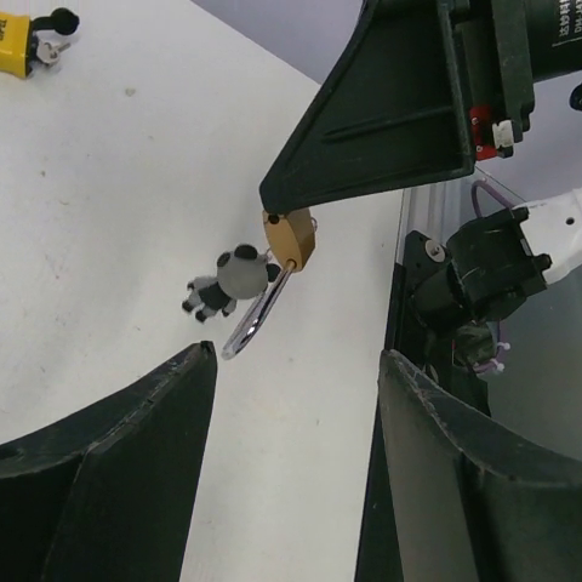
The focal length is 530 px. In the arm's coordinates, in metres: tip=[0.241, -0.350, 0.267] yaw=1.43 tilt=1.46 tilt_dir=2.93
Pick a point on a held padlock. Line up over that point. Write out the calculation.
Held padlock: pixel (290, 239)
Where the gripper would land: (104, 500)
Gap right in the picture ≈ 0.017 m
Gap up in the picture ≈ 0.074 m
Picture right, in the arm's axes = (cos(yaw), sin(yaw)) = (cos(1.43), sin(1.43)) = (0.140, 0.990)
Picture up, in the arm's axes = (-sin(yaw), cos(yaw)) = (-0.990, 0.140)
Move = gap right · picture right + gap up · picture up = 0.017 · (0.140, 0.990) + 0.074 · (-0.990, 0.140) = (-0.071, 0.027) m
New position = tip + move = (0.241, -0.350) + (-0.071, 0.027) = (0.170, -0.323) m
Length of the move = √((-0.071)² + 0.027²) = 0.076 m
Already lined up (within 0.02 m)? 0.076 ≥ 0.02, so no
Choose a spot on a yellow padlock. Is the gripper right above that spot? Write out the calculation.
Yellow padlock: pixel (1, 27)
Where the gripper would land: (104, 500)
Gap right in the picture ≈ -0.162 m
Gap up in the picture ≈ 0.342 m
Picture right, in the arm's axes = (cos(yaw), sin(yaw)) = (cos(1.43), sin(1.43)) = (0.140, 0.990)
Picture up, in the arm's axes = (-sin(yaw), cos(yaw)) = (-0.990, 0.140)
Move = gap right · picture right + gap up · picture up = -0.162 · (0.140, 0.990) + 0.342 · (-0.990, 0.140) = (-0.361, -0.112) m
New position = tip + move = (0.241, -0.350) + (-0.361, -0.112) = (-0.120, -0.462) m
Length of the move = √((-0.361)² + (-0.112)²) = 0.378 m
Lined up (within 0.02 m)? 0.378 ≥ 0.02, so no
